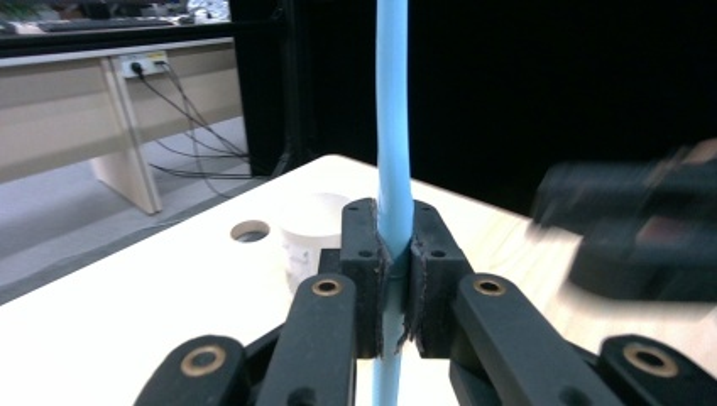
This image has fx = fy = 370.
Estimate how far from the lens the spot at <613, 22> is. Roughly is fine. Tell me briefly. It's about 27 in away.
The spot at <689, 68> vs the spot at <694, 335>: is the first one farther from the camera? True or false? true
Determine whether the spot at <38, 332> is located at a distance greater than 5 in from the camera. True or false? true
How far is the spot at <88, 132> beyond the spot at <656, 38> as seen from the camera? Roughly is fine. Tell me briefly. Looks like 21 in.
